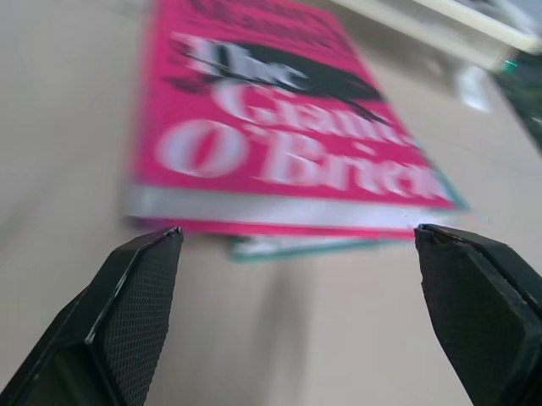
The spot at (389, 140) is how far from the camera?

0.198 m

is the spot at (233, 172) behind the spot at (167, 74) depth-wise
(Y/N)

N

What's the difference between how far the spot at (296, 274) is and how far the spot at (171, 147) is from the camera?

0.048 m

